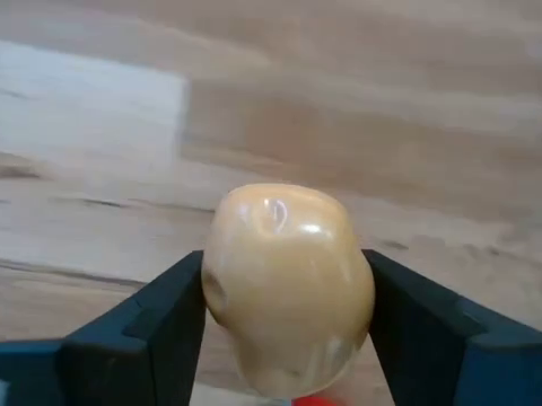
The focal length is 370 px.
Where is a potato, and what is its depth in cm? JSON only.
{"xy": [288, 287], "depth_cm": 8.4}
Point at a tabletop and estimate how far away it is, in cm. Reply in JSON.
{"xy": [19, 147], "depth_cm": 15.3}
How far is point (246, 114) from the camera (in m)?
0.14
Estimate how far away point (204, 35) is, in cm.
14.1
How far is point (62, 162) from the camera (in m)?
0.15
